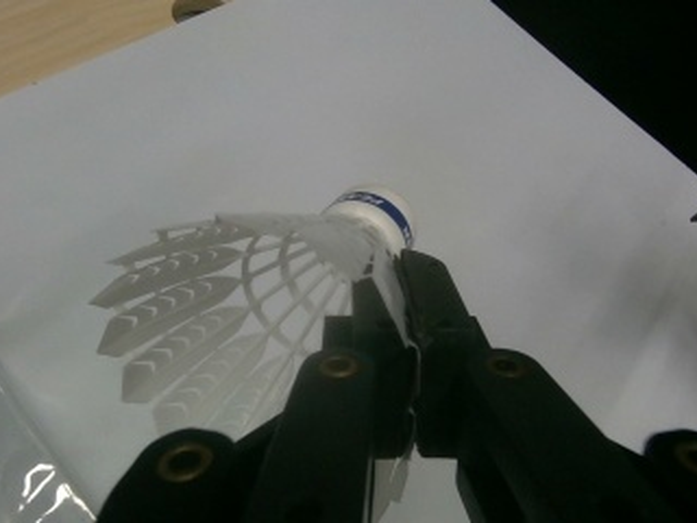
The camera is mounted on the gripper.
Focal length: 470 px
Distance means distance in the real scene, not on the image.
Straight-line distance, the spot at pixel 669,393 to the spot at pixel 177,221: 0.368 m.
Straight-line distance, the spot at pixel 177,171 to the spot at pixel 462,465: 0.292 m.
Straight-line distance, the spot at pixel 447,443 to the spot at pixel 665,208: 0.433 m.
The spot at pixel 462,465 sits 0.076 m from the camera.
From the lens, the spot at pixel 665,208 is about 0.414 m away.
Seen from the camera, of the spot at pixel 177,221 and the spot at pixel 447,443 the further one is the spot at pixel 177,221.
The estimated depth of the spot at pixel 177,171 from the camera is 0.318 m.
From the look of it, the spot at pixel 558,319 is 0.345 m from the camera.
